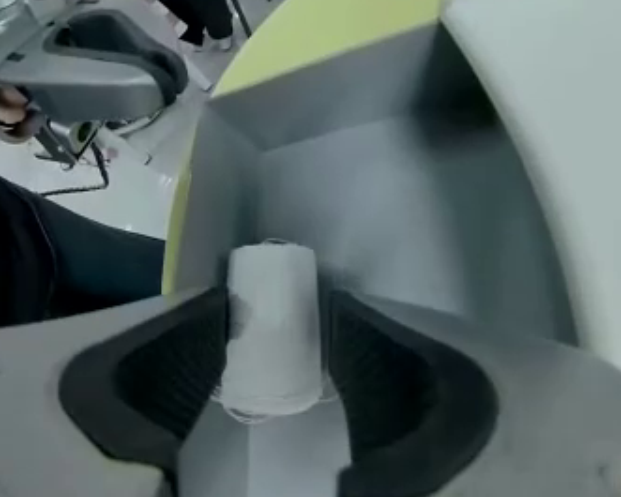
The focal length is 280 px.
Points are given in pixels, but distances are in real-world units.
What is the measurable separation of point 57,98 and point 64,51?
0.03m

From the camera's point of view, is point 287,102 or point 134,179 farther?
point 134,179

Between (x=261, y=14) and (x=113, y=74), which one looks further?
(x=261, y=14)

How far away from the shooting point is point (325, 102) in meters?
0.13

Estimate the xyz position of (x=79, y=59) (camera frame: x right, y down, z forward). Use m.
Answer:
(-0.118, -0.087, 0.093)

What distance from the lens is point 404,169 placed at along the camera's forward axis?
0.13 meters

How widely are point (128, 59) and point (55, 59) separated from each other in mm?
47

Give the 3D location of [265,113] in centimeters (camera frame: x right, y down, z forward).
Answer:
(-2.3, -7.0, 13.6)

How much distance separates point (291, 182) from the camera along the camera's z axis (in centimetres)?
16.1

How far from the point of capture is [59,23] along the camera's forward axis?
9.8 cm

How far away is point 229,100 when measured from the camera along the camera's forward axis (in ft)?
0.41

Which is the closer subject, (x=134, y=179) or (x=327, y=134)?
(x=327, y=134)

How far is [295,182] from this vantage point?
0.16m

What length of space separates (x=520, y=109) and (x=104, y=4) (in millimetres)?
236

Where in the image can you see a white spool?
(272,327)

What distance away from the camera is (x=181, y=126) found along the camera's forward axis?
1312mm

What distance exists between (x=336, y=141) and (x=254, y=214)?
0.210 ft

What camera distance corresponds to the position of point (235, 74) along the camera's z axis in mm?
209
